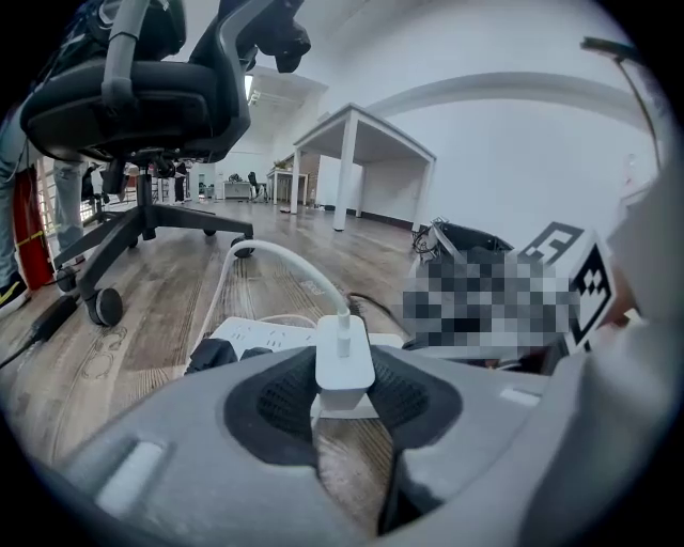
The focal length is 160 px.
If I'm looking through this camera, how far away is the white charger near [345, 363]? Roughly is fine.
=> 82 millimeters.
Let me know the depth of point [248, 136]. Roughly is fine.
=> It's roughly 4092 millimeters from the lens.
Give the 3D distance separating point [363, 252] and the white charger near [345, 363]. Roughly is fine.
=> It's about 560 millimeters.
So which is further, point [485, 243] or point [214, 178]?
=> Point [214, 178], I'd say.
